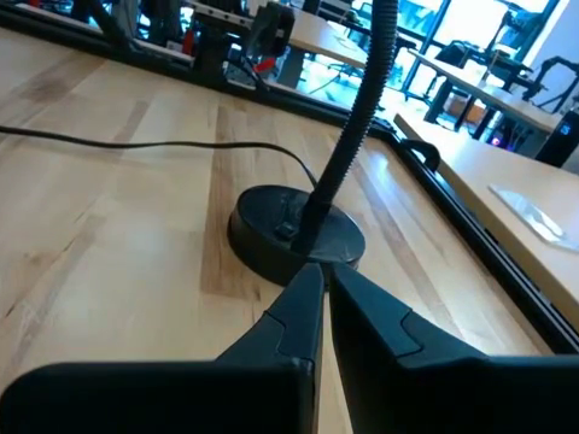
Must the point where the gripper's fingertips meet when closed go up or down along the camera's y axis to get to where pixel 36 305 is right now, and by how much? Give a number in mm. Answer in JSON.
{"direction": "down", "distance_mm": 33}

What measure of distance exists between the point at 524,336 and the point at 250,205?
295 millimetres

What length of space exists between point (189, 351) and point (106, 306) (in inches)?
2.34

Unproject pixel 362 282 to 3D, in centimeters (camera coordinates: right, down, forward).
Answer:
(1.7, 1.5, 9.1)

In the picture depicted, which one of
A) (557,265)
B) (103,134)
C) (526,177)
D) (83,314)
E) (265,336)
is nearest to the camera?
(265,336)

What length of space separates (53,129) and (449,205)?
511 mm

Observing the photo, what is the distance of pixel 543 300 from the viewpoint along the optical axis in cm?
42.2

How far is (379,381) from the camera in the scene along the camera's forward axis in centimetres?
6.3

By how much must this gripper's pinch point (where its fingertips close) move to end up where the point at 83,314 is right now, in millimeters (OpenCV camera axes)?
(-136, 40, 128)

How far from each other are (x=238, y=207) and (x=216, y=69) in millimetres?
441

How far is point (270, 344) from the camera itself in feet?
0.209

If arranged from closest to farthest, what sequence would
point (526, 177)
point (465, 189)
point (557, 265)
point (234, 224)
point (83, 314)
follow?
point (83, 314) → point (234, 224) → point (557, 265) → point (465, 189) → point (526, 177)

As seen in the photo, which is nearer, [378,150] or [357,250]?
[357,250]

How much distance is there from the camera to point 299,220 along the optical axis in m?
0.348

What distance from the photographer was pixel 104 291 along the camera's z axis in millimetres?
255

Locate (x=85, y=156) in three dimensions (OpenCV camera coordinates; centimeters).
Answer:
(-19.2, -5.7, 37.0)

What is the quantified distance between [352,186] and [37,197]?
367mm

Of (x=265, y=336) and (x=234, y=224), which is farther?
(x=234, y=224)

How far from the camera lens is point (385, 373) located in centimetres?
6.0

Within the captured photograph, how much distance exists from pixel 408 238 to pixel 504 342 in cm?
15.2

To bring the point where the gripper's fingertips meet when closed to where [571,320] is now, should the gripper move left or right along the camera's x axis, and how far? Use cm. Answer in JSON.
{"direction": "right", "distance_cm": 32.8}

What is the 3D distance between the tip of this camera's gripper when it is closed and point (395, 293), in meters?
0.270

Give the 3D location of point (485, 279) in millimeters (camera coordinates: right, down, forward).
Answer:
(227, 72, 446)

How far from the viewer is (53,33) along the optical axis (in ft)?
2.088

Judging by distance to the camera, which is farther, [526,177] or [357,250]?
[526,177]

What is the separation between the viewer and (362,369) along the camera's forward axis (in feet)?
0.238

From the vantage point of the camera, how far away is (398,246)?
43.6cm
